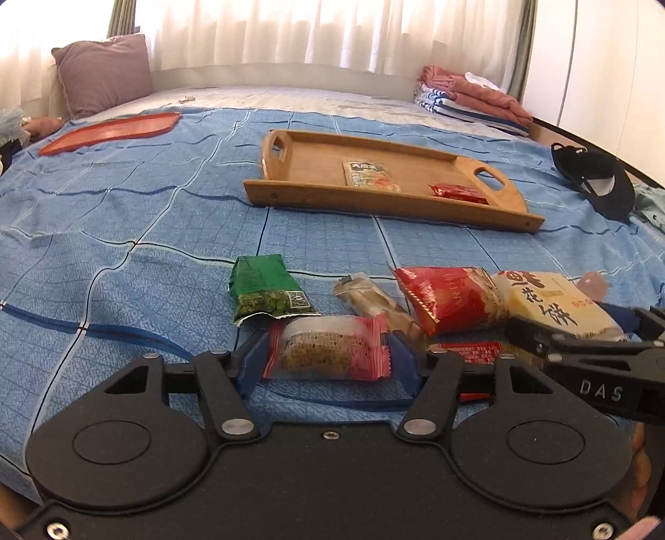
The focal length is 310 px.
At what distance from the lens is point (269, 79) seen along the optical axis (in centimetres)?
142.8

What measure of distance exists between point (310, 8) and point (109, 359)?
1.735 metres

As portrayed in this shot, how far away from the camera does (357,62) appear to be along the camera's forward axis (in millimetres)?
1393

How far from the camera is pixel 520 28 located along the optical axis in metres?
1.220

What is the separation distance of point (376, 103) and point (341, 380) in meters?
1.353

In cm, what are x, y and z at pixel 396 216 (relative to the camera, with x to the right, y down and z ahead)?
(6.8, -4.9, 32.3)

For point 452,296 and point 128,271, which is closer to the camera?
point 452,296

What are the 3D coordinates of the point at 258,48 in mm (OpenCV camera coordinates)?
(-385, -1122, 1318)

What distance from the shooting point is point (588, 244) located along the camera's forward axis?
0.348 meters

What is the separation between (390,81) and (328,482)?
1.805m

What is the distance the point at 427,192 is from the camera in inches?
14.82

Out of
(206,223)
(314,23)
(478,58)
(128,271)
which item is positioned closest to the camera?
(128,271)

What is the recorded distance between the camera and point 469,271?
187 mm

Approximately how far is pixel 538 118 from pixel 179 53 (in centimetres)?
194.6

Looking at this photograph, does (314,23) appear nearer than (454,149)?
No

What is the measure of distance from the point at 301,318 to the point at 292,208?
175mm

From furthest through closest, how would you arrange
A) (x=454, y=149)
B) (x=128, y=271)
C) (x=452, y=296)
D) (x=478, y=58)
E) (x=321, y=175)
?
(x=478, y=58), (x=454, y=149), (x=321, y=175), (x=128, y=271), (x=452, y=296)

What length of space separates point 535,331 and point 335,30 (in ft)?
5.560

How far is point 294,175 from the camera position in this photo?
371mm

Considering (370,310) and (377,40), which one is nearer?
(370,310)

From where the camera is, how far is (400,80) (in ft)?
4.883

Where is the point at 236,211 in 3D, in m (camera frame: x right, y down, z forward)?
(-0.090, -0.048, 0.284)

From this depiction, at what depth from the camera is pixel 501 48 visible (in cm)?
133.6
